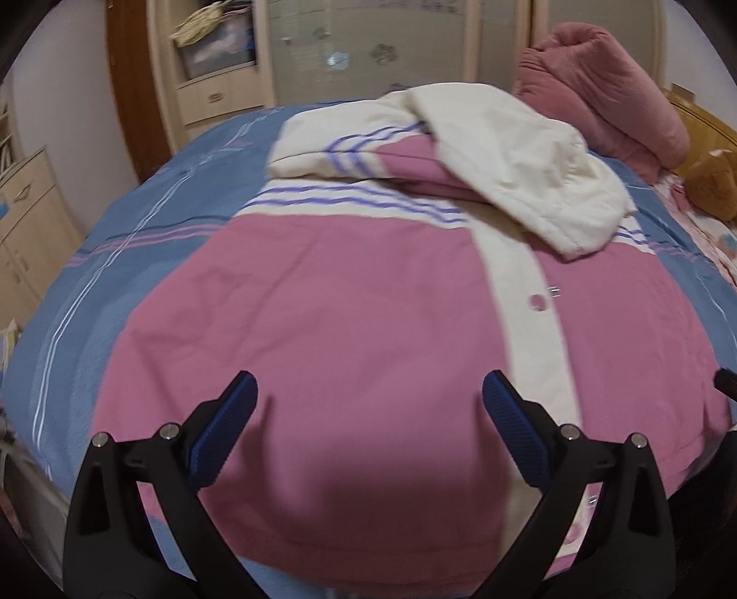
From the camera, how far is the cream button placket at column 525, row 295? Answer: From where the picture was taken, the cream button placket at column 525, row 295 is about 7.5 inches away.
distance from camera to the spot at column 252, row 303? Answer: The spot at column 252, row 303 sits 7.0 inches from the camera.
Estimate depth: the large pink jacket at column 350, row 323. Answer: The large pink jacket at column 350, row 323 is at a depth of 6.5 inches.
